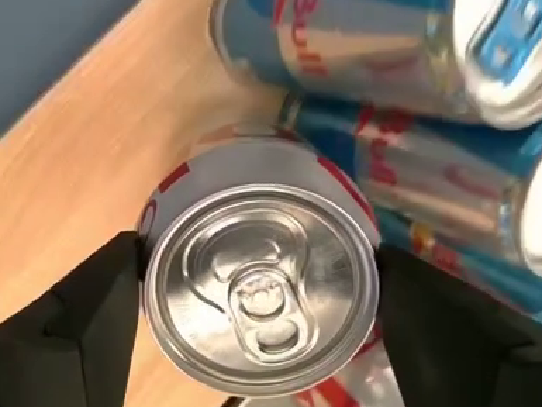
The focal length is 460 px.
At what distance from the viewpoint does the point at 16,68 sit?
21.3 centimetres

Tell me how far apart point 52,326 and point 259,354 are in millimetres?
55

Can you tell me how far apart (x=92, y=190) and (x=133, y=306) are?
0.425ft

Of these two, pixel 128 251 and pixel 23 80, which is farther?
pixel 23 80

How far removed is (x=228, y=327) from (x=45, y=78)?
18.4cm

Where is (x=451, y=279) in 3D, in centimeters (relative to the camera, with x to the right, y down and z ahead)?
(3.3, 1.4, 9.0)

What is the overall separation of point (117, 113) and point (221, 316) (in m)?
0.134

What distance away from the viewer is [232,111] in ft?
0.767

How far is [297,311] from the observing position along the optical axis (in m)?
0.105

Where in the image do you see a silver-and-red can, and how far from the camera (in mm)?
(259, 286), 103 mm

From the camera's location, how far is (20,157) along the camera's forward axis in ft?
0.606

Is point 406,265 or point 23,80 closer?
point 406,265

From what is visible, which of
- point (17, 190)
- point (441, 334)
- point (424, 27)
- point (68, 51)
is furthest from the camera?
point (68, 51)

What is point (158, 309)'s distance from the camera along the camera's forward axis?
0.100 metres

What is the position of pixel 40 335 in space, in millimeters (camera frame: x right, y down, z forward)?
(-32, 18, 59)

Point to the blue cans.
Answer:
[469,88]

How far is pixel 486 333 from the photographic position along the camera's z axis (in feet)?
0.234

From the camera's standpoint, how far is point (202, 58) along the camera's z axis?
0.715 ft

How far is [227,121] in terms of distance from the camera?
23.4 cm
